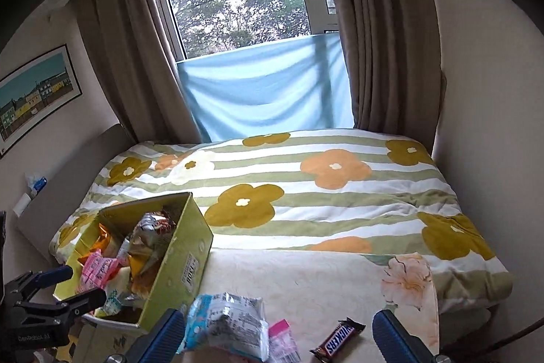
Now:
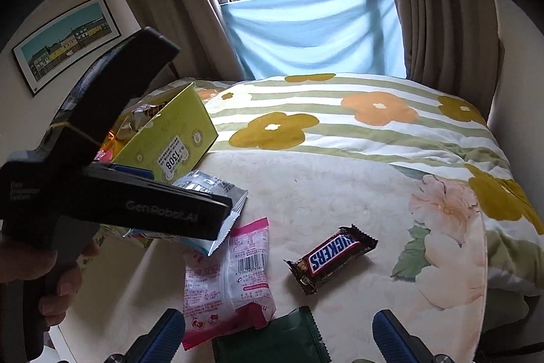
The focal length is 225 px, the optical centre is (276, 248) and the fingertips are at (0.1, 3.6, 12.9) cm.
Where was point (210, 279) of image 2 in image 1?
out of view
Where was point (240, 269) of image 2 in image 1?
out of view
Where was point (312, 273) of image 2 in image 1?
[330, 356]
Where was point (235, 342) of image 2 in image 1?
out of view
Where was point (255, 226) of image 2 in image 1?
[279, 327]
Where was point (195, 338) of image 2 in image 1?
out of view
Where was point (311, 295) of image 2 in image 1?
out of view
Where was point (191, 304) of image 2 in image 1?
out of view
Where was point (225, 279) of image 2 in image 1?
out of view
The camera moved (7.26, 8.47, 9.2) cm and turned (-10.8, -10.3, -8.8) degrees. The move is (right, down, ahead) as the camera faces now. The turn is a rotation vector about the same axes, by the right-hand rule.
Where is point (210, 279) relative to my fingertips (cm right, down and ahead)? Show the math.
In image 1: out of view, so can't triangulate
Depth by eye ≈ 19.1 cm
Right of the camera ≈ -5.9 cm
Down from the camera ≈ 2.8 cm
From the fingertips = (right, down, depth) - fingertips = (-5.9, 2.8, 19.1) - (0.1, 3.6, 12.9) = (-6.0, -0.8, 6.2) cm
Would the fingertips close on that exact spot? no
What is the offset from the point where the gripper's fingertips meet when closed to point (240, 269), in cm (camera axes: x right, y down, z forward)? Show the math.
In image 1: out of view, so can't triangulate
Depth by eye ≈ 19.1 cm
Right of the camera = (x - centre x) × depth / focal length = (240 - 276) × 19.1 / 225 = -3.1 cm
Down from the camera = (y - centre y) × depth / focal length = (269 - 248) × 19.1 / 225 = 1.8 cm
From the fingertips = (right, down, depth) - fingertips = (-3.1, 1.8, 19.1) - (0.1, 3.6, 12.9) = (-3.2, -1.8, 6.2) cm
Would the fingertips close on that exact spot? no
